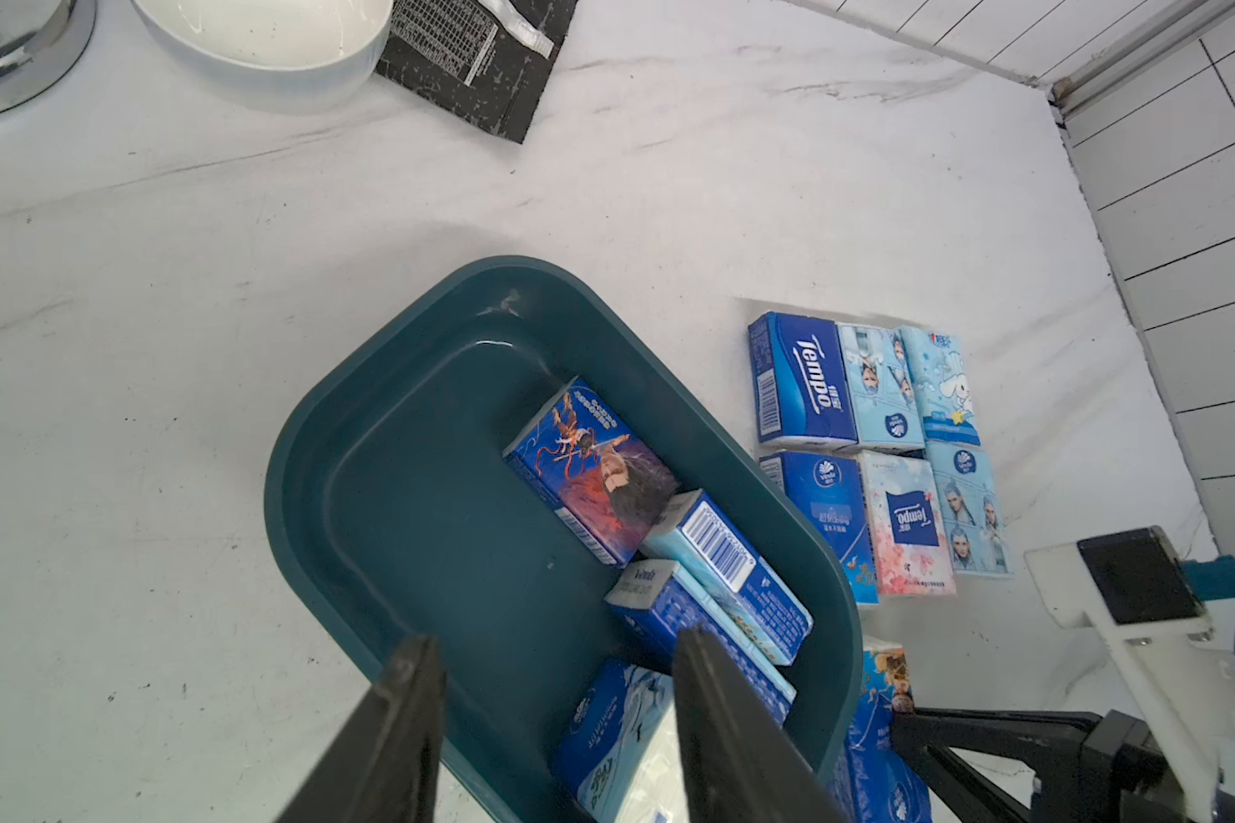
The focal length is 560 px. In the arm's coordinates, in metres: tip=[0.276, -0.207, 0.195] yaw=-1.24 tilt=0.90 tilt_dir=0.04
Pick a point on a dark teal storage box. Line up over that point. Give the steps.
Dark teal storage box: at (418, 540)
Spot straight below the gripper: (407, 606)
Gap right in the image ≈ 0.002 m
Gap up in the image ≈ 0.026 m
Image right, in the arm's axes = (cos(yaw), sin(yaw)) = (cos(-1.24), sin(-1.24)) = (0.325, -0.946)
Image up, in the arm's axes = (-sin(yaw), cos(yaw)) = (0.946, 0.325)
Move = gap right · image right + gap up · image up = 0.002 · (0.325, -0.946) + 0.026 · (0.946, 0.325) = (0.025, 0.007) m
New position = tip + move = (0.276, -0.207) + (0.025, 0.007) = (0.301, -0.200) m
Distance to move = √(0.025² + 0.007²) = 0.026 m
Lined up before the move (within 0.02 m)? 0.026 ≥ 0.02, so no
